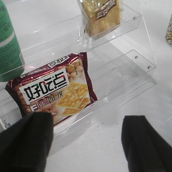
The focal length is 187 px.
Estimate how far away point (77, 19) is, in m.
0.627
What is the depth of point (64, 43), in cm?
54.7
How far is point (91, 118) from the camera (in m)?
0.393
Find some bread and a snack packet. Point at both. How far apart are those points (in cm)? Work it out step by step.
Bread: pixel (101, 15), depth ~ 35.1 cm
Snack packet: pixel (53, 94), depth ~ 32.4 cm
Offset across the image ~ 16.8 cm
Depth offset = 35.1 - 32.4 = 2.7 cm
Distance = sqrt(offset across the image**2 + depth offset**2) = sqrt(16.8**2 + 2.7**2) = 17.0 cm
